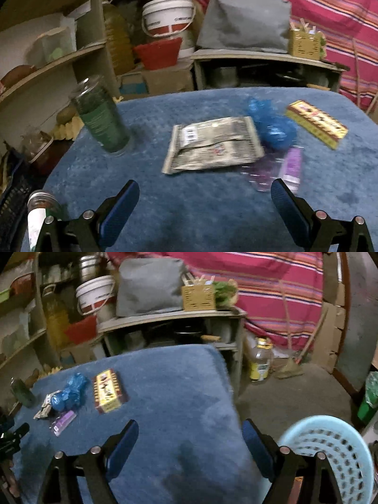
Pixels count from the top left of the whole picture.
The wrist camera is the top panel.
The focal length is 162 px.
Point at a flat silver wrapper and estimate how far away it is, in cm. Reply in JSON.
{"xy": [213, 144], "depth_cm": 20.7}
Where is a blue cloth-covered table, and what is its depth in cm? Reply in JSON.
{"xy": [204, 231], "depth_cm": 13.7}
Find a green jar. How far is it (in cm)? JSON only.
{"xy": [101, 116], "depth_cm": 18.1}
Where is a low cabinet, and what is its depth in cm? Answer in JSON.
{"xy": [267, 71], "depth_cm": 77.0}
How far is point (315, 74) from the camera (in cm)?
66.4
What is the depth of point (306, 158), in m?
0.192
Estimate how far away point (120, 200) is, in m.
0.078
